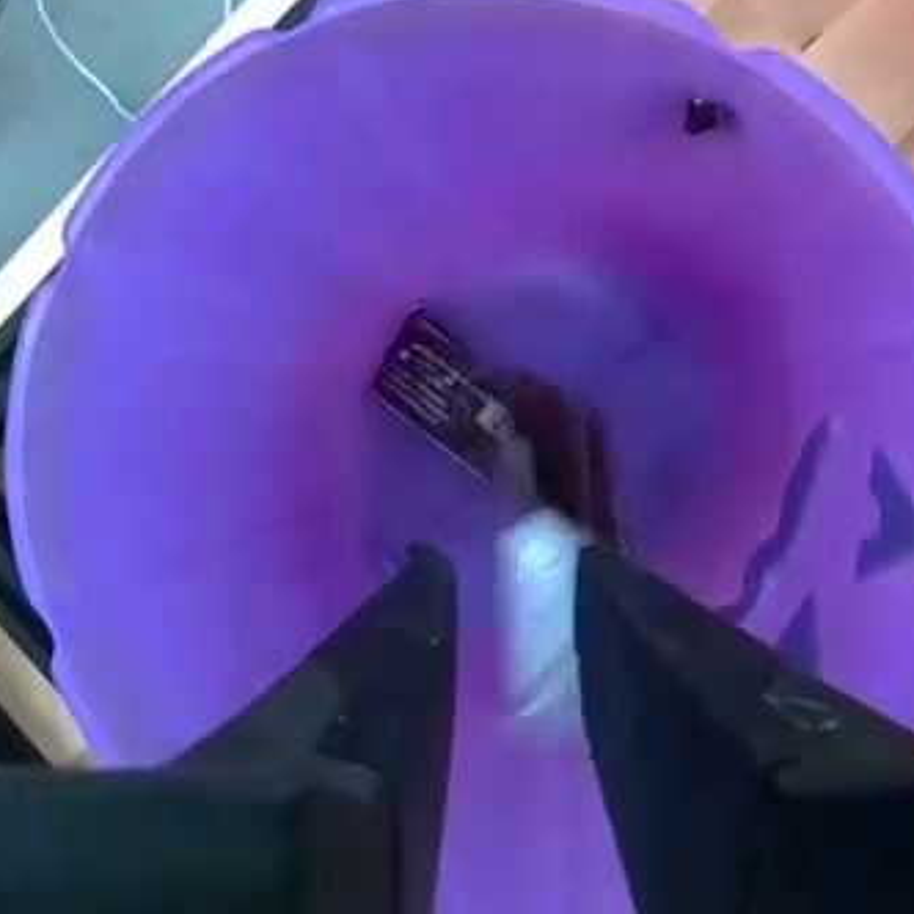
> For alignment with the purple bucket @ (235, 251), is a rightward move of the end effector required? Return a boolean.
False
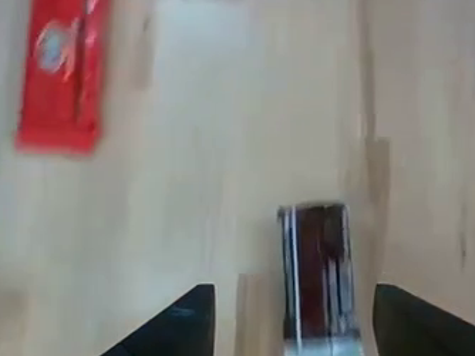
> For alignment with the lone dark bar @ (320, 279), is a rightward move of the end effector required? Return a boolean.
True
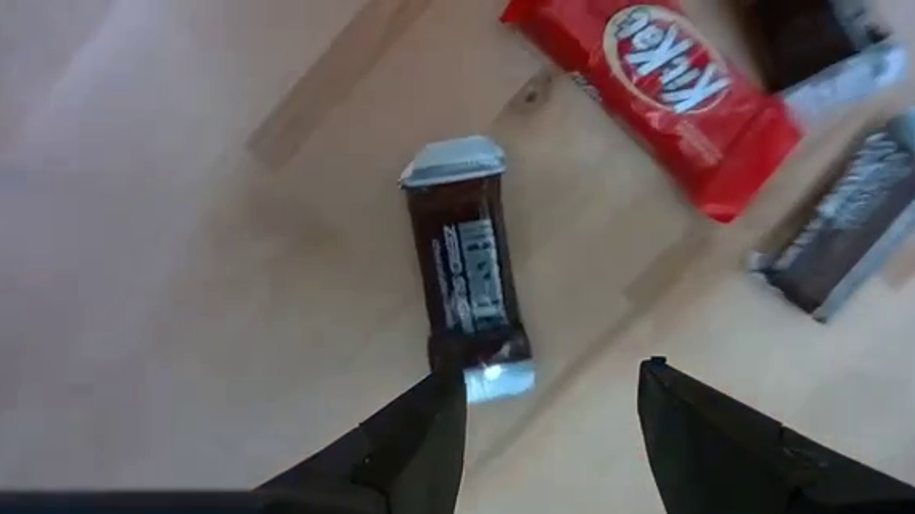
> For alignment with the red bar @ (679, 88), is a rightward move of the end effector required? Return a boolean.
True
